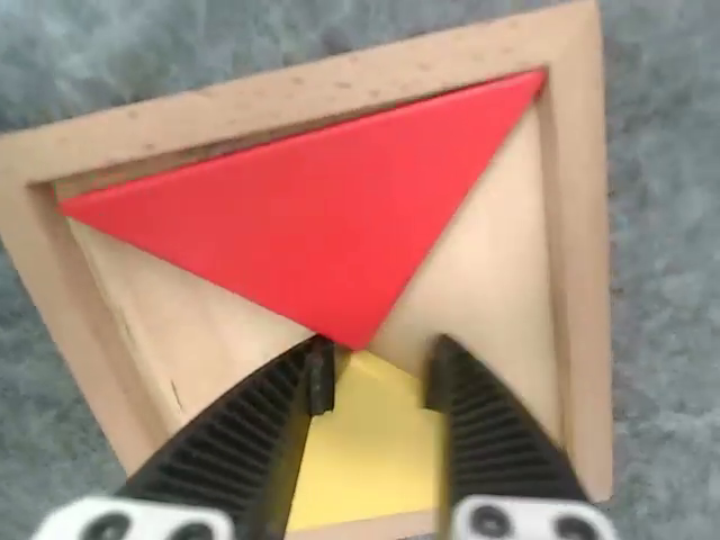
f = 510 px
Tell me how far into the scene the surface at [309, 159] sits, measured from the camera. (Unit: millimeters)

Looks like 117 mm.

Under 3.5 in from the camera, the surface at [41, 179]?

no

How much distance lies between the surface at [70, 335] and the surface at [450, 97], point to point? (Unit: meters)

0.108 m or so.

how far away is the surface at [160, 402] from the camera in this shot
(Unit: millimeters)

Estimated at 143 mm.

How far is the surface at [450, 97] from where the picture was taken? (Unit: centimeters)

Roughly 11.2 cm.

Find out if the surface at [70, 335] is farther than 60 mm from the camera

yes

